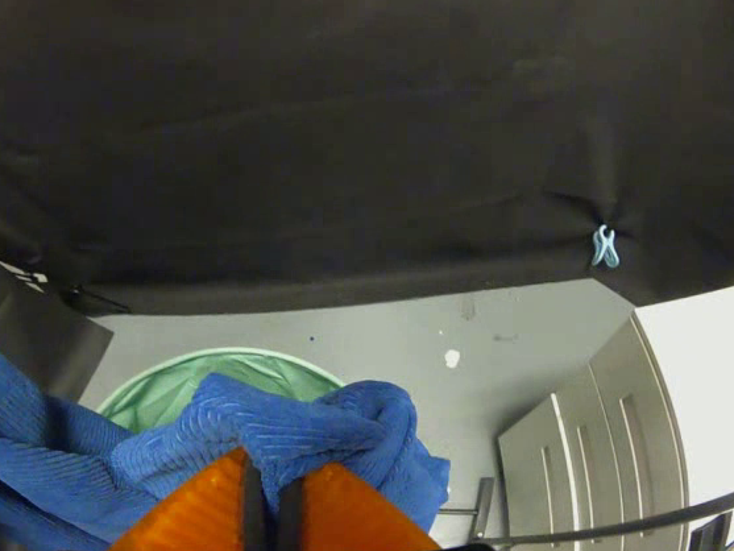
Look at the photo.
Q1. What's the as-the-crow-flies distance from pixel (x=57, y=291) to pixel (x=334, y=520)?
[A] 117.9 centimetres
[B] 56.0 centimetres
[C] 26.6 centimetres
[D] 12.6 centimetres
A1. [A] 117.9 centimetres

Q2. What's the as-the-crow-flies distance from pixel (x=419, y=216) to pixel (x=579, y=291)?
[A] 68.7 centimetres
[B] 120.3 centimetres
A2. [A] 68.7 centimetres

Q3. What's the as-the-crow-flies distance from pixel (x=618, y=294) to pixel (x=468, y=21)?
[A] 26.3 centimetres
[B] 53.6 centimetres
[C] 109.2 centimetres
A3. [C] 109.2 centimetres

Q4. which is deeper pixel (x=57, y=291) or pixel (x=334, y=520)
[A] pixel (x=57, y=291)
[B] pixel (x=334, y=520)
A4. [A] pixel (x=57, y=291)

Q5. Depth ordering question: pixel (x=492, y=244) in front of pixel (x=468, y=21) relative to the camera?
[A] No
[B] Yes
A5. [A] No

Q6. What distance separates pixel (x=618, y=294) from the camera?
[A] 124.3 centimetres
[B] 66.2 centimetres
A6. [A] 124.3 centimetres

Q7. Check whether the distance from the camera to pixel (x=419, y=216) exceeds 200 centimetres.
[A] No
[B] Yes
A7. [A] No

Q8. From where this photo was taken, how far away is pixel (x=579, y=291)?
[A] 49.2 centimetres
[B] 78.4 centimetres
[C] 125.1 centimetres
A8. [C] 125.1 centimetres

